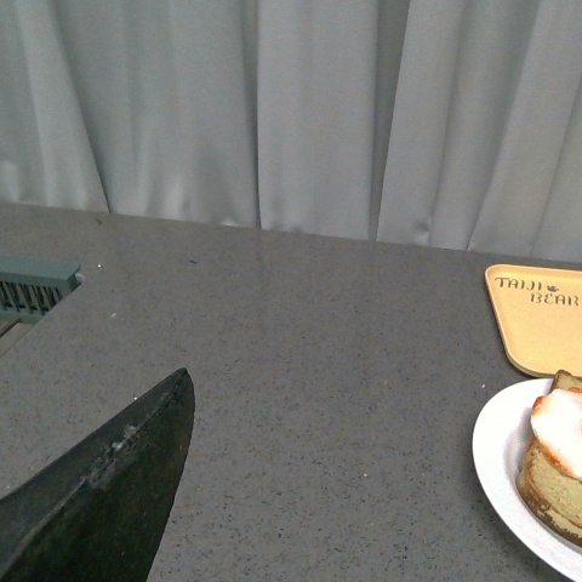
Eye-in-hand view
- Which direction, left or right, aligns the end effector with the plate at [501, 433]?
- right
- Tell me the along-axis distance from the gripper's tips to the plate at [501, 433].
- approximately 0.223m
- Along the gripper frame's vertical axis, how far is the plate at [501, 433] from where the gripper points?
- down by 0.242m
